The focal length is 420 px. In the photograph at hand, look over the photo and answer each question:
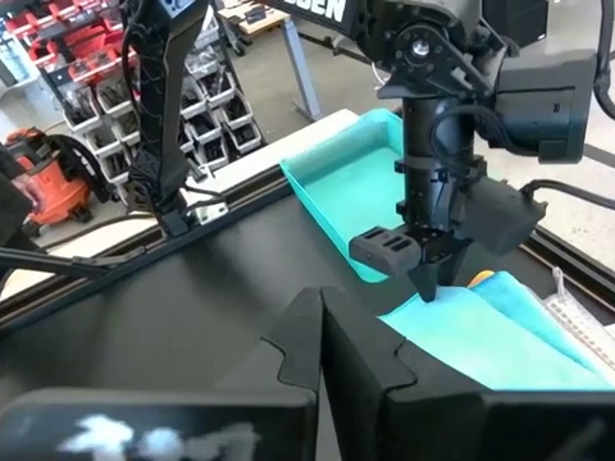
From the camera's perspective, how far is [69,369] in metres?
0.52

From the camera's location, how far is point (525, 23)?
2502mm

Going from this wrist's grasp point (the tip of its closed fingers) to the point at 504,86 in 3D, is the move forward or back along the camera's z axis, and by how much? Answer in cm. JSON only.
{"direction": "forward", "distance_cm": 19.5}

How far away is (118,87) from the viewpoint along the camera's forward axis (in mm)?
1920

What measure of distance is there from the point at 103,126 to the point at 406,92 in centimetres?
208.1

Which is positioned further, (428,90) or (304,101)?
(304,101)

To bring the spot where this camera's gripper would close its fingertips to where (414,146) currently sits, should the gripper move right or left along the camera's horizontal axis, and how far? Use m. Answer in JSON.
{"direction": "right", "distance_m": 0.085}

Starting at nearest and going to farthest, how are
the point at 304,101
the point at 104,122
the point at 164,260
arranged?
the point at 164,260 < the point at 104,122 < the point at 304,101

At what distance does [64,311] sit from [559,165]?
1.91 m

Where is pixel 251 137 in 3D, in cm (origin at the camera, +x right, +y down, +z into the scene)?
(-32.2, -52.9, 234.9)

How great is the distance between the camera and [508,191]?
349 millimetres

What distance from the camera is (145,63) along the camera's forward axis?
0.42 metres

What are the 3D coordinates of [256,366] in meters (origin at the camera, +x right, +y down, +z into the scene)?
(-0.008, 0.021, 0.063)

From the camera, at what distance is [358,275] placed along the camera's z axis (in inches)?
20.10

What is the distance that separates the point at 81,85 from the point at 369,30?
2.00m

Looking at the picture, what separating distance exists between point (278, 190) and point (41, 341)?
16.60 inches

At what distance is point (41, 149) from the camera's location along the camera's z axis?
234.2 cm

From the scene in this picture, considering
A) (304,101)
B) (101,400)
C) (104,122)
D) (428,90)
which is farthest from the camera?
(304,101)

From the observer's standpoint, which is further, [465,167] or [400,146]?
[400,146]

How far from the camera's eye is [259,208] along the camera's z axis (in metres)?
0.67

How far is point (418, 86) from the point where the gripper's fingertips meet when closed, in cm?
25.4

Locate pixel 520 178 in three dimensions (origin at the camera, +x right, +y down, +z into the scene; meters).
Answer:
(0.885, -0.216, 1.791)

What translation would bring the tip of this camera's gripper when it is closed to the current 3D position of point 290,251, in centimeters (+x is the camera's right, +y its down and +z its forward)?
(-2.8, 1.0, 46.8)

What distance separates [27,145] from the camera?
2.27 m

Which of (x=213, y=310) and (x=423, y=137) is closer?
(x=423, y=137)

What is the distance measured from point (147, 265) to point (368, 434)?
632mm

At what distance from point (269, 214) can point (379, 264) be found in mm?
337
